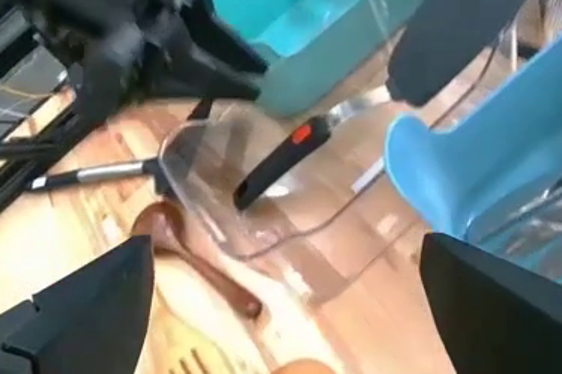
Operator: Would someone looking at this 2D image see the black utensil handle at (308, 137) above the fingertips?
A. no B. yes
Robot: B
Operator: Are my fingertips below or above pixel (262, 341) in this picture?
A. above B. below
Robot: A
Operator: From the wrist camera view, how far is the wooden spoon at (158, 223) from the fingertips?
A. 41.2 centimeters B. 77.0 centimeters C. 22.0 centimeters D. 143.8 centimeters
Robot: A
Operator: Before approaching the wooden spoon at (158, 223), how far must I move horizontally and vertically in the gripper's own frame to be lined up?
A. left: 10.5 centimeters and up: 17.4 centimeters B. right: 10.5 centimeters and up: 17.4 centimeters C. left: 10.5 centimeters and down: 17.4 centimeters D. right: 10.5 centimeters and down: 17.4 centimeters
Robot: C
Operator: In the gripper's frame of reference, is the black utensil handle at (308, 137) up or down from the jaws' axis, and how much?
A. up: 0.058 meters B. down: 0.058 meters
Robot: B
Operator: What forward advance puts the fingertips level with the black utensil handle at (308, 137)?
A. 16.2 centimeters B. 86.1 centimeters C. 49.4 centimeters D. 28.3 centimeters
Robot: D
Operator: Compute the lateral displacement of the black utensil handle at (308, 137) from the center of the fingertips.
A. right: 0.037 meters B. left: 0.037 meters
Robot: A
